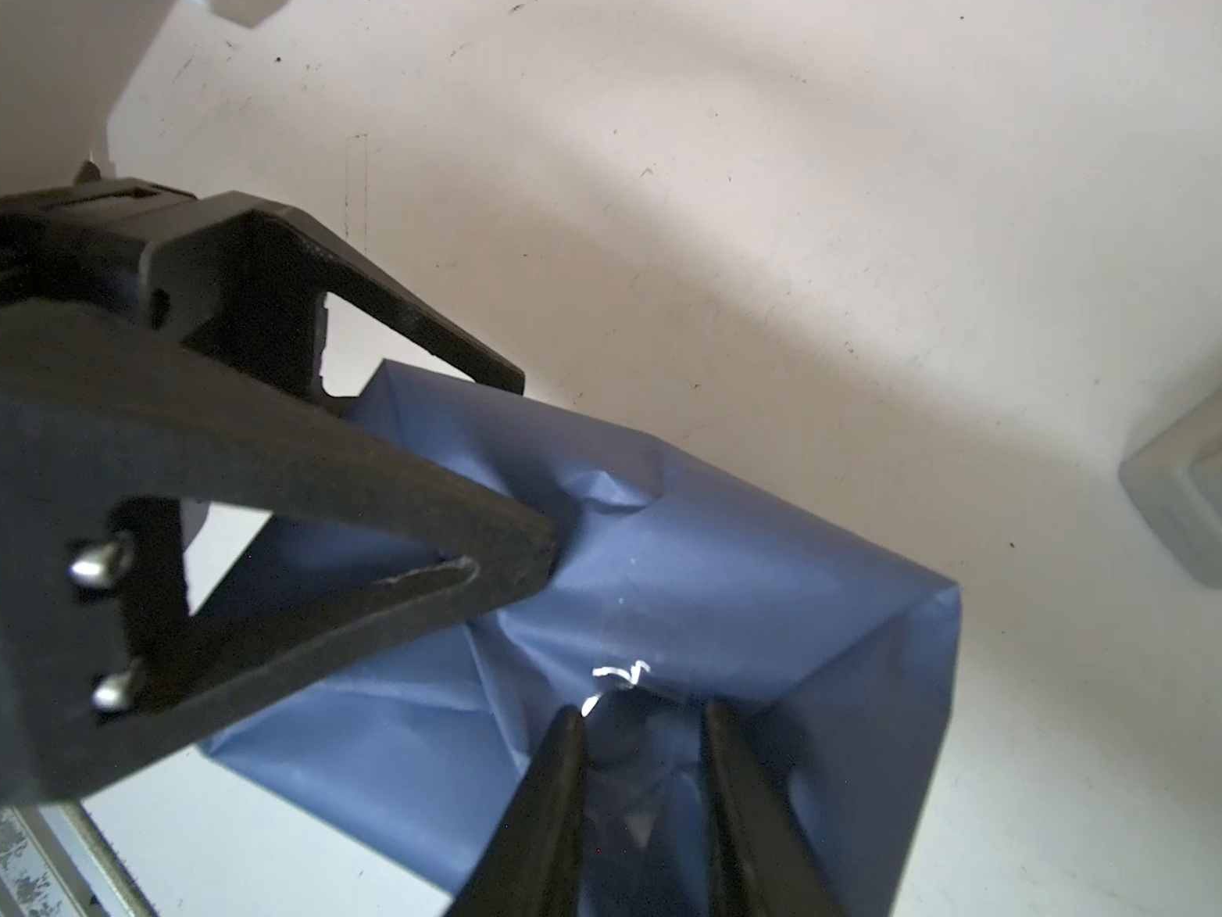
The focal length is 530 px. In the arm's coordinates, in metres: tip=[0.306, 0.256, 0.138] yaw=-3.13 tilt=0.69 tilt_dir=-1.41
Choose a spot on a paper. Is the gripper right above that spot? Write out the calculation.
Paper: pixel (729, 597)
Where the gripper would land: (639, 738)
Offset right in the image ≈ 0.017 m
Offset up in the image ≈ 0.023 m
Image right, in the arm's axes = (cos(yaw), sin(yaw)) = (cos(-3.13), sin(-3.13)) = (-1.000, -0.012)
Image up, in the arm's axes = (-sin(yaw), cos(yaw)) = (0.012, -1.000)
Move = offset right × image right + offset up × image up = 0.017 × (-1.000, -0.012) + 0.023 × (0.012, -1.000) = (-0.017, -0.023) m
Goal = tip + move = (0.306, 0.256) + (-0.017, -0.023) = (0.289, 0.233) m
Length of the move = √((-0.017)² + (-0.023)²) = 0.029 m
Lined up (within 0.02 m)? 0.029 ≥ 0.02, so no
